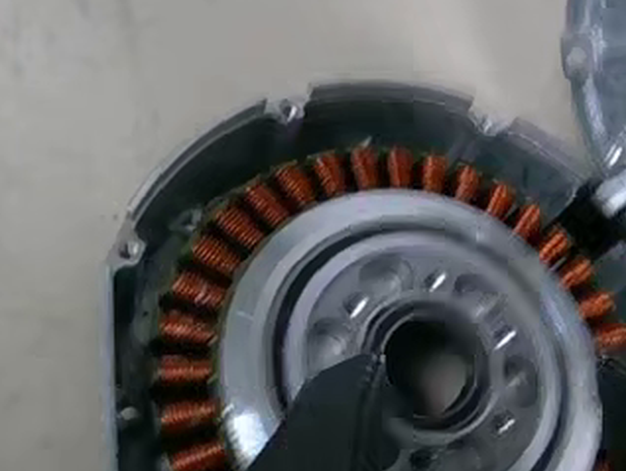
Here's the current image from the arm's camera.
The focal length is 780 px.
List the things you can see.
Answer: I can see a metal housing, copper-coloured coils, a round metal hub, dark gripper-like parts, another metal piece at the top right and a pale surface.
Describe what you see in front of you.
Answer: I see an open metal housing with a ring of copper-coloured coils around a silvery metal hub with a round hole in the middle. Dark gripper-like parts reach into the view from the bottom and the right, and another metal piece is at the top right. It all sits against a plain, pale surface.
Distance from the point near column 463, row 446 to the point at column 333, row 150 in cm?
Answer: Approx. 5.2 centimetres
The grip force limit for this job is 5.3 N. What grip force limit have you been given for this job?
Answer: The grip force limit is 5.3 N.
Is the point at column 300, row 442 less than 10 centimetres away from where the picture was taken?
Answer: Yes
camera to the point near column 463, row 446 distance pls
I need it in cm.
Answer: Approx. 10.9 centimetres
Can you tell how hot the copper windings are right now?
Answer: No, I can't tell their temperature from this photo.
